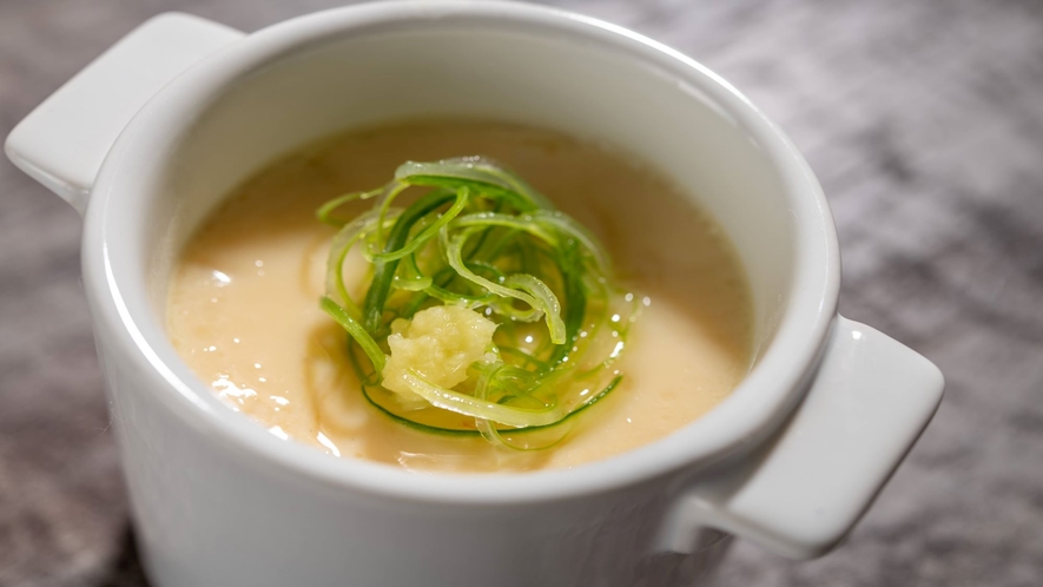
would the green garnish be more than 2 inches across
=> no
length the grated ginger please
[inches] Just the number.
=> 0.5
i need the depth for the bowl handle at (x=819, y=453)
[inches] Just the number.
=> 6.1
